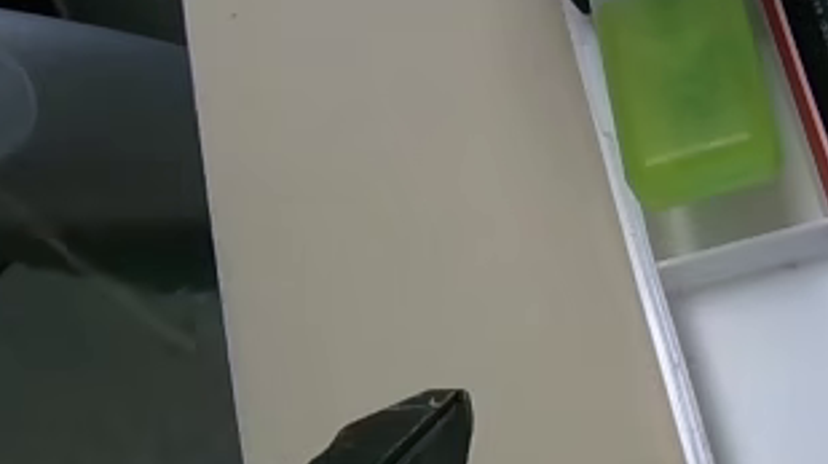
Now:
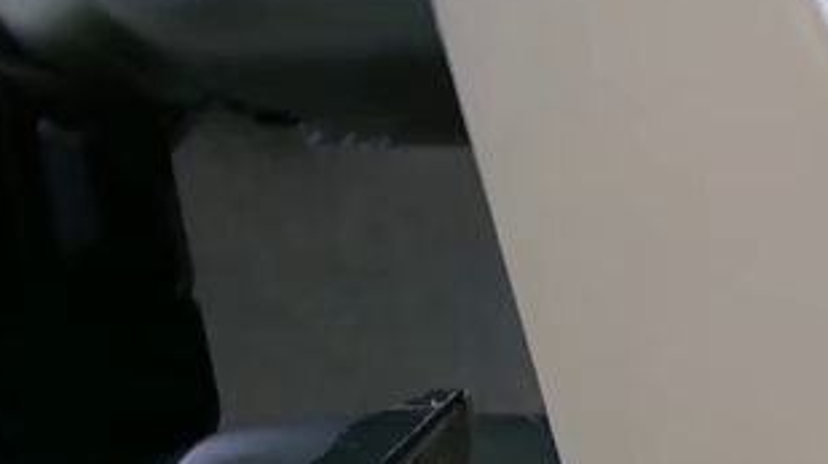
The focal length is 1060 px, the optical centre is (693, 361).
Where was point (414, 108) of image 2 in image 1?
hidden
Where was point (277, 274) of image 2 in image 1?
[116, 336]
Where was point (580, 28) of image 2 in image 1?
hidden
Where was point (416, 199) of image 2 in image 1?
hidden
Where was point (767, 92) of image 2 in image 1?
out of view
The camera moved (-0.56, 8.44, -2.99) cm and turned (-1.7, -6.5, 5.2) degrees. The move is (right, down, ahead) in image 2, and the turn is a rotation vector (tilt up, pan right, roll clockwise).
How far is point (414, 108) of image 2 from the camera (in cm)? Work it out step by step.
In image 1: hidden, so can't triangulate
Depth ≈ 50.7 cm
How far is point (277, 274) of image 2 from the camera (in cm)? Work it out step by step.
In image 1: (116, 336)
Lens distortion: small
Without the rotation = (116, 336) rotated by (1.7, 6.5, -5.2) degrees = (262, 351)
Disparity in y = 351 − 274 = 77 px
Pixels from centre = 351 − 361 = -10 px
Depth = (focal length × move down − pixels from centre × move ahead) / disparity = (1060 × 8.44 − (-10) × (-2.99)) / 77 = (8946.4 − 29.9) / 77 = 8916.5 / 77 = 115.8 cm
